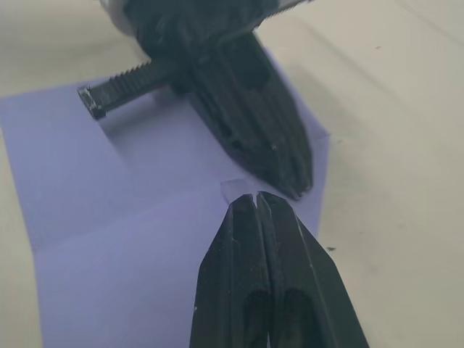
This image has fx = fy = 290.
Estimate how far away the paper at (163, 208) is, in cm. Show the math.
Physical size ≈ 9.3 cm
Edge pixels: (29, 235), (270, 188)
Apparent size = √((270 - 29)² + (235 - 188)²) = 246 px
Depth = focal length · physical size / apparent size = 290 · 9.3 / 246 = 11.0 cm
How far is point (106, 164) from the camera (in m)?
0.120
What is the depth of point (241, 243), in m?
0.067
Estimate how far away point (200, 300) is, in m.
0.060
